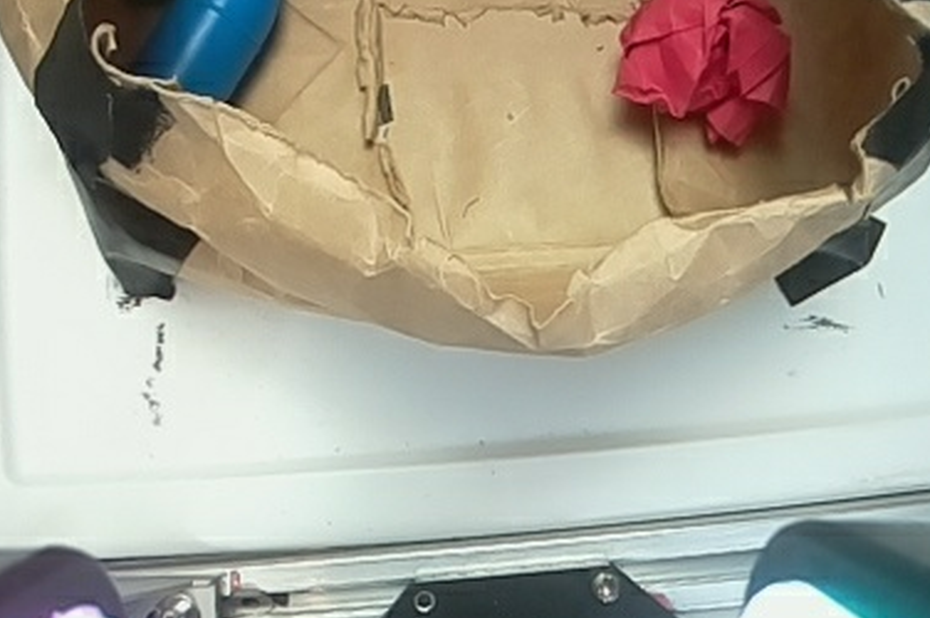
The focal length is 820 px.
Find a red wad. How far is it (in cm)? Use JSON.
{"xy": [706, 53], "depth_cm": 24.8}
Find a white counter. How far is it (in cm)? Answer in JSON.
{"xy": [481, 423], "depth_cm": 28.7}
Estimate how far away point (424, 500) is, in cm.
28.5
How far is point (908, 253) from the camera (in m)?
0.290
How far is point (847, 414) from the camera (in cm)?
28.4
